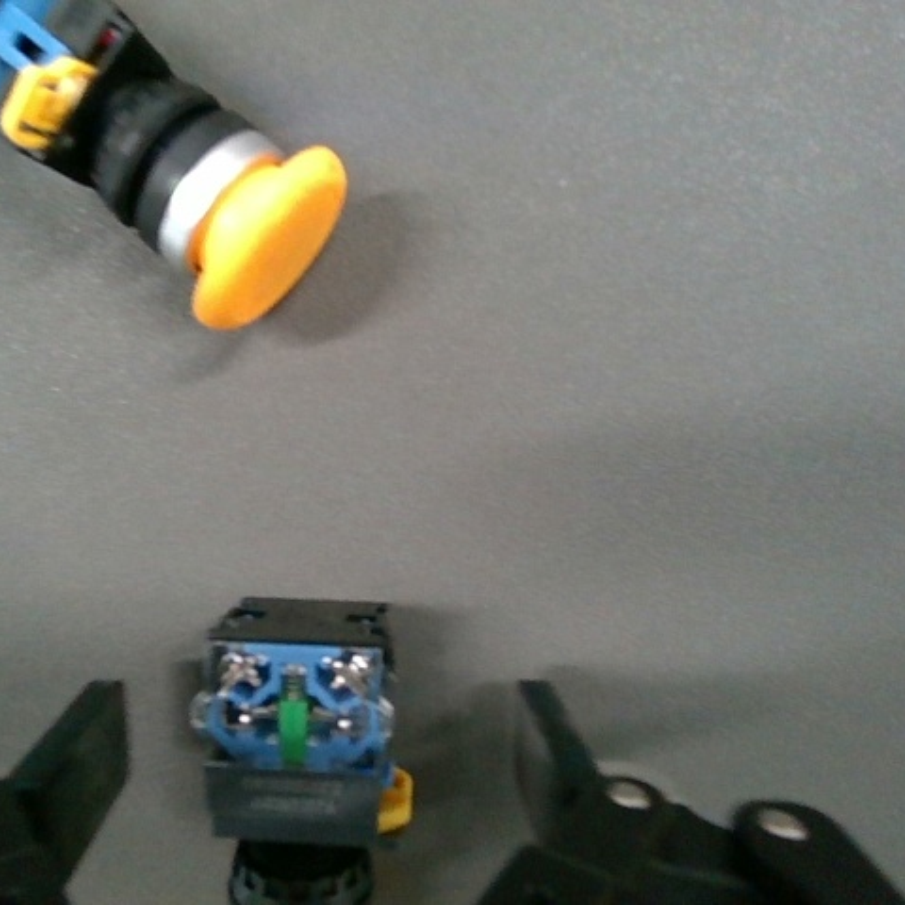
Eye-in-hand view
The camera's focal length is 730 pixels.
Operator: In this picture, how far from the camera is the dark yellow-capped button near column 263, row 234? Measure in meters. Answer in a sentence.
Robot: The z-distance from the camera to the dark yellow-capped button near column 263, row 234 is 0.12 m.
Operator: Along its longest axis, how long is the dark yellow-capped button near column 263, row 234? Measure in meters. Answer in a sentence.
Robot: Physically, the dark yellow-capped button near column 263, row 234 is about 0.04 m in length.
